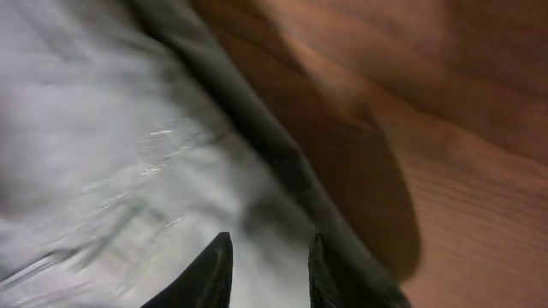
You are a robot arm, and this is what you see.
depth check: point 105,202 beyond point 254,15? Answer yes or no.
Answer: yes
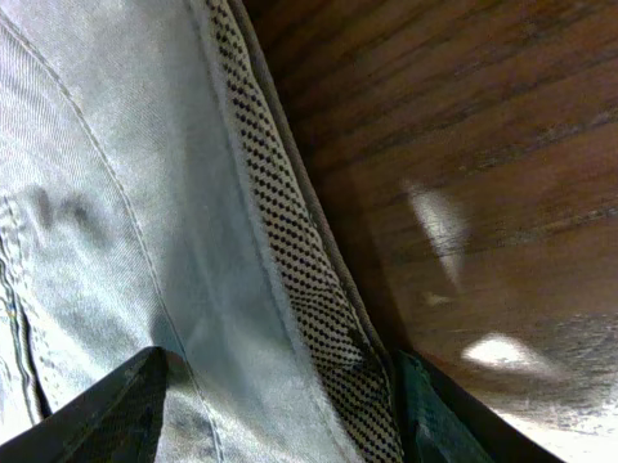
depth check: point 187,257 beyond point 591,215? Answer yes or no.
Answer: yes
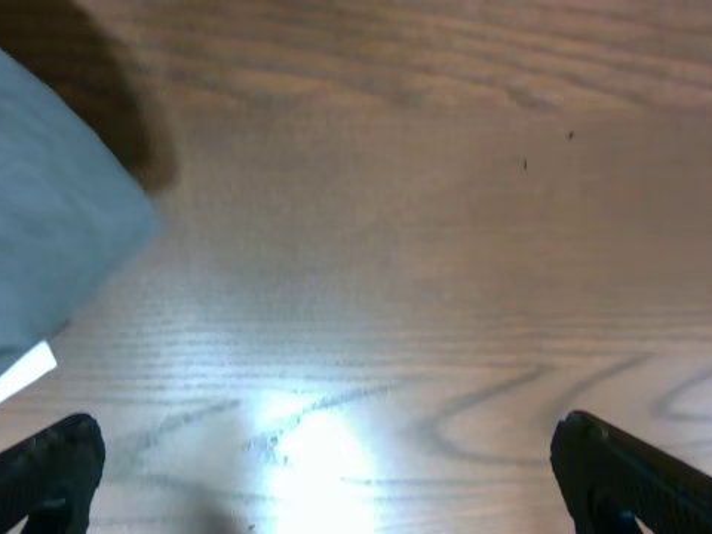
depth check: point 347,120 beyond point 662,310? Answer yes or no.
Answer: no
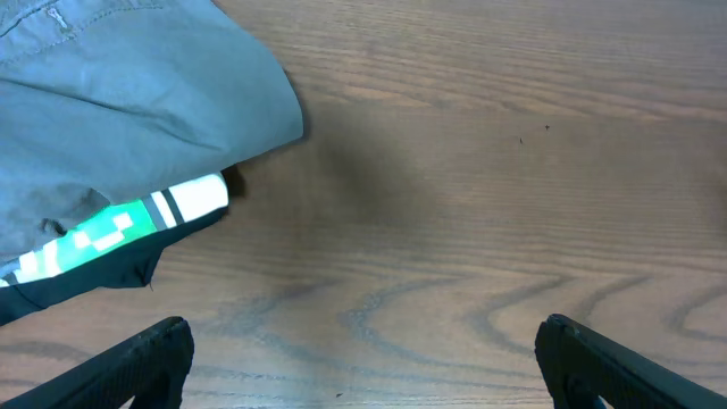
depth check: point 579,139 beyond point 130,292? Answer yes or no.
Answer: yes
